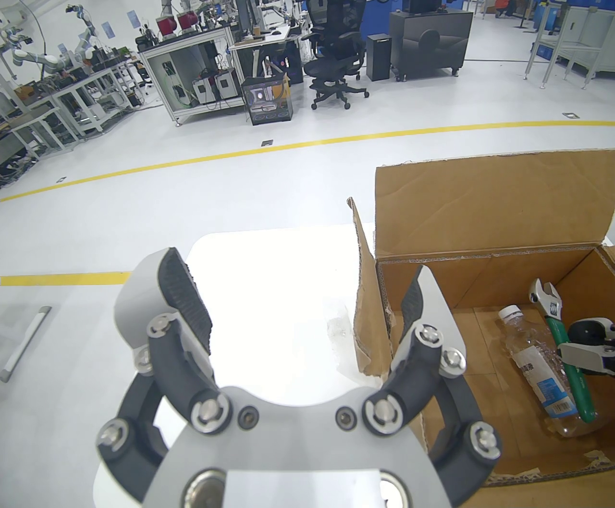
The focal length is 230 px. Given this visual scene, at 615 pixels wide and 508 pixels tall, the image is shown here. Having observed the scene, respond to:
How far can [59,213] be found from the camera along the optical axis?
2.087 m

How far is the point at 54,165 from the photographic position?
2.950 metres

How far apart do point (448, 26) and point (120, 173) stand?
4.001 meters

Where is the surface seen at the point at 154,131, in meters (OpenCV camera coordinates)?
(-1.963, -1.693, 3.002)

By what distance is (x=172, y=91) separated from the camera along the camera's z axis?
2725 millimetres

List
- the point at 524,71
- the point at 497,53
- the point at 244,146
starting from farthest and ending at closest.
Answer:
the point at 497,53
the point at 524,71
the point at 244,146

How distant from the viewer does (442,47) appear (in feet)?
8.228

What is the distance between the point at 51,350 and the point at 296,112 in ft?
9.723

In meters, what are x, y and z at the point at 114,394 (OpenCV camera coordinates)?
(-0.864, 0.645, 1.010)

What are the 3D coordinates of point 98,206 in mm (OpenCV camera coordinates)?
(-1873, -465, 2045)

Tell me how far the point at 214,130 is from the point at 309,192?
69.67 inches

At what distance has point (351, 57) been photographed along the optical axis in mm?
2386

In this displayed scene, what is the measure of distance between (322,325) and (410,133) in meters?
2.197

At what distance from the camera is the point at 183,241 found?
61.94 inches

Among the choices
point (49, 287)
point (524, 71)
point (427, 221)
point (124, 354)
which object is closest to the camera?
point (427, 221)

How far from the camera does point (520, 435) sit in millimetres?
284

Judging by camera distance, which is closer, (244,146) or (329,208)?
(329,208)

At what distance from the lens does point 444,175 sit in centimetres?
26.2

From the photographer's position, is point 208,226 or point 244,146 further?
point 244,146

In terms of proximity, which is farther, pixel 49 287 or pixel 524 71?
pixel 524 71

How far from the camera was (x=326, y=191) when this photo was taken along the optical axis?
5.469ft

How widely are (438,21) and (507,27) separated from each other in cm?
417.6

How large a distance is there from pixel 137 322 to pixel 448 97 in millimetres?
3339
